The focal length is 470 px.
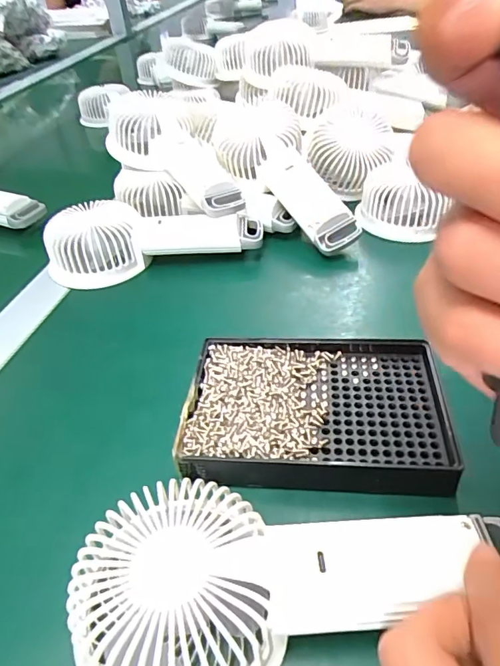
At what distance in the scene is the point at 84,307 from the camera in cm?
36.6

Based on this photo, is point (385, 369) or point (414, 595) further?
point (385, 369)

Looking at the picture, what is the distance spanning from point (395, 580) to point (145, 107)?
16.82 inches

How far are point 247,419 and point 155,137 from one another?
11.59 inches

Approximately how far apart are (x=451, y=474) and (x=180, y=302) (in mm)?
227

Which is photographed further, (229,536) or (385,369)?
(385,369)

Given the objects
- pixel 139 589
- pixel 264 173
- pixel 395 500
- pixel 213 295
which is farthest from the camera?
pixel 264 173

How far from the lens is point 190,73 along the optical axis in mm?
627

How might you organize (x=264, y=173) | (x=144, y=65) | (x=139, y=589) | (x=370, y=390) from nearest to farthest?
(x=139, y=589) < (x=370, y=390) < (x=264, y=173) < (x=144, y=65)

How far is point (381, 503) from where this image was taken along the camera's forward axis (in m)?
0.24

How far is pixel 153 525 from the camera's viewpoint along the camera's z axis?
19.0 cm

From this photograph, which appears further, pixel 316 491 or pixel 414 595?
pixel 316 491

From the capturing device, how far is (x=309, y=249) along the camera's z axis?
16.11 inches

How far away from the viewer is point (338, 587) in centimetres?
17.8

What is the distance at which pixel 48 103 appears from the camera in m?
1.05

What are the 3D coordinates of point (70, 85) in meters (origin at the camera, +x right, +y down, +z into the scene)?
(-0.406, -0.559, 1.065)

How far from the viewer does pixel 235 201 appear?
0.40 metres

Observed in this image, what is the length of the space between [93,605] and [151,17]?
149.6 cm

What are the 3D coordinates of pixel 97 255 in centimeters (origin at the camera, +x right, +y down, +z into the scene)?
(-12.2, -6.2, 37.8)

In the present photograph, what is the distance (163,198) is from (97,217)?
2.83 inches

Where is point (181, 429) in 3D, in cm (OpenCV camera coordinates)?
(-3.6, 5.1, 24.9)

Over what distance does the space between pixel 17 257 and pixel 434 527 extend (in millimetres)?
453

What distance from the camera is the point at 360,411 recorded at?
0.26 meters
